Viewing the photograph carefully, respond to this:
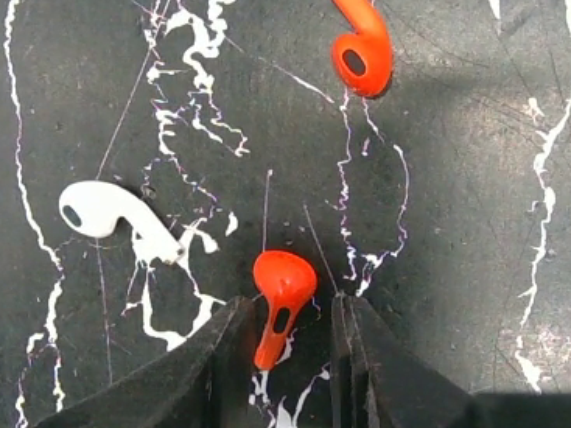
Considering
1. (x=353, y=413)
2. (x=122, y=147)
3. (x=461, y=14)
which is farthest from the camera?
(x=122, y=147)

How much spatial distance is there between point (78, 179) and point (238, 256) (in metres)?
0.05

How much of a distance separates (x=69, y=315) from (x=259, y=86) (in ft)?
0.28

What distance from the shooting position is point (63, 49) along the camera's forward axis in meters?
0.17

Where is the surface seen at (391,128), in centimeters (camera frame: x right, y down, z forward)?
(2.6, -2.1, 15.2)

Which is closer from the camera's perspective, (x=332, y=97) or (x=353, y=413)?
(x=353, y=413)

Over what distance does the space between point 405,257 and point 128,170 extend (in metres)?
0.08

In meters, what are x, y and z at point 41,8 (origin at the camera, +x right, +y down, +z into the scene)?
(-0.063, -0.053, 0.165)

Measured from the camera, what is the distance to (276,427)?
16.8cm

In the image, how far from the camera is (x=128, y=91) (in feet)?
0.54

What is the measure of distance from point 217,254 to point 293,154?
34 mm

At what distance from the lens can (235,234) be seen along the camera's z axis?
6.42 inches

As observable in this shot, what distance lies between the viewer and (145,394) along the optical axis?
85 mm

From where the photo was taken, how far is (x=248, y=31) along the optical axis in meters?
0.15

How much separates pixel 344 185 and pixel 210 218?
0.120 ft

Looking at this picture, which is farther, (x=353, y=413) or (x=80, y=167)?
(x=80, y=167)

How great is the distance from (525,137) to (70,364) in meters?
0.14

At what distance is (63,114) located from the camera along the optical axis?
0.550 feet

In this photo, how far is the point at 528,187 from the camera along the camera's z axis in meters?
0.15

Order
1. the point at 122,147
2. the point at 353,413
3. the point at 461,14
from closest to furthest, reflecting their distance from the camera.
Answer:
the point at 353,413 → the point at 461,14 → the point at 122,147

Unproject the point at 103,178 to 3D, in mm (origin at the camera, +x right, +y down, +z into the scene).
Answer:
(-49, -9, 168)

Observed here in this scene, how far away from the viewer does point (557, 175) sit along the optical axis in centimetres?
14.6

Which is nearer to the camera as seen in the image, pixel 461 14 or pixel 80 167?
pixel 461 14
